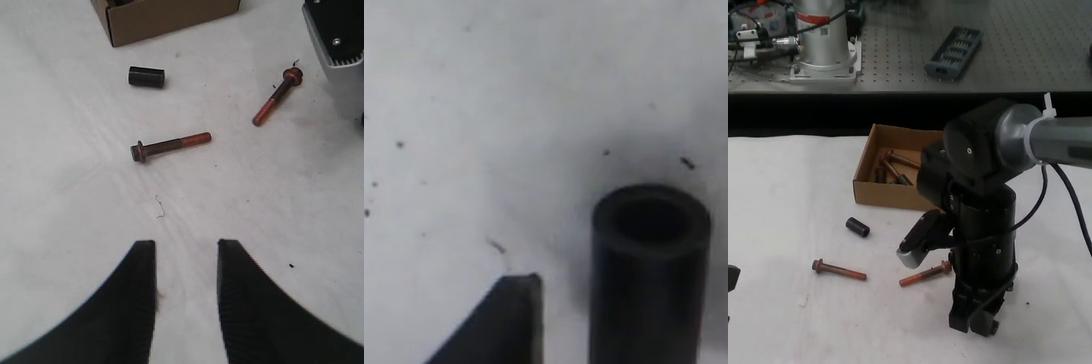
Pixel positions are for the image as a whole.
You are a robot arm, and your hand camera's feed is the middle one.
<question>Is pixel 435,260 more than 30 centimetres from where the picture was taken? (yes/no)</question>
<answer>no</answer>
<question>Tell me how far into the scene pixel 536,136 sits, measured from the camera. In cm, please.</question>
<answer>About 12.6 centimetres.</answer>
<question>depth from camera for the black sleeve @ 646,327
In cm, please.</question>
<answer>About 11.8 centimetres.</answer>
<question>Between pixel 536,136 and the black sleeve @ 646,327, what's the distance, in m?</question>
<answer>Roughly 0.033 metres in a straight line.</answer>
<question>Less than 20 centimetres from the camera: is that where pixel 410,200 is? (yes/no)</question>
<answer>yes</answer>
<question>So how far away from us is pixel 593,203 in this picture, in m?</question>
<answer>The camera is 0.132 metres from pixel 593,203.</answer>
